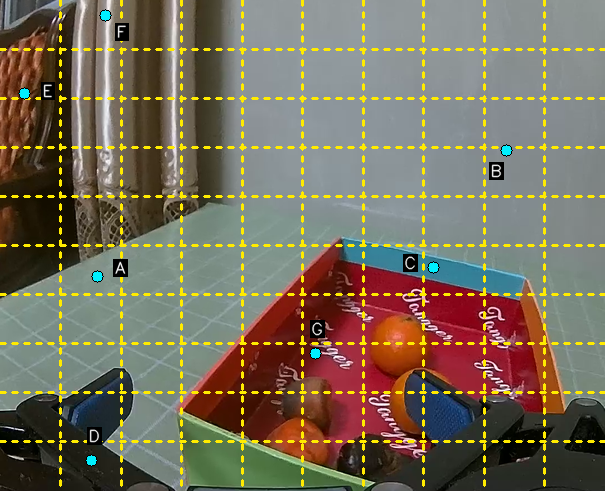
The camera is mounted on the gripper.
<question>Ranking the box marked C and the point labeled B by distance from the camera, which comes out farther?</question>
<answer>the point labeled B</answer>
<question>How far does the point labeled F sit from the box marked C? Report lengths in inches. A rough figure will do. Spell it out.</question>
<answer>twenty-two inches</answer>
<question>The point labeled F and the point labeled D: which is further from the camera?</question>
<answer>the point labeled F</answer>
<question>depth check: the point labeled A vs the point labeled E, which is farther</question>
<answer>the point labeled E</answer>
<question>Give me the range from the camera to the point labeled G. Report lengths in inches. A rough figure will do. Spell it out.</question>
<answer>eleven inches</answer>
